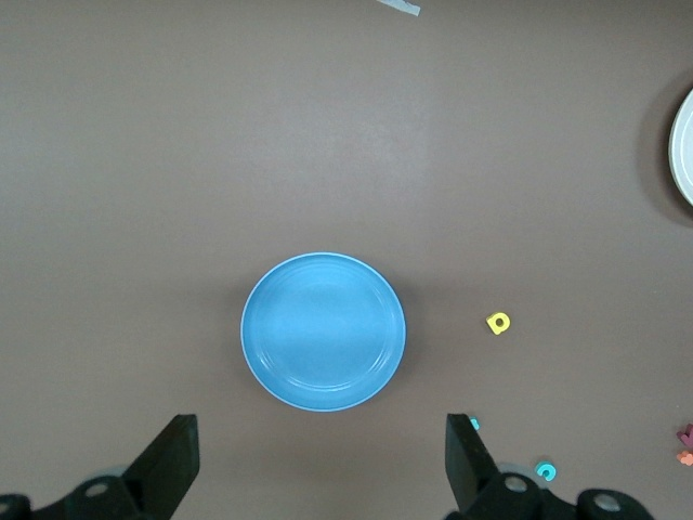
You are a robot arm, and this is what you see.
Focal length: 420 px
estimated depth of the blue plate at pixel x=323, y=330	527 mm.
the point at x=526, y=217 to the blue plate at pixel x=323, y=330 straight line	288 mm.
sensor-to-point at x=314, y=249 distance	518 mm.
the point at x=560, y=468 distance to camera	557 mm.
Distance (the point at x=657, y=301, the point at x=326, y=294)	420 mm.
the point at x=326, y=294 camera range	520 mm.
the point at x=657, y=301 depth from viewpoint	528 mm.
spatial distance the point at x=90, y=446 to the point at x=641, y=389	729 mm.
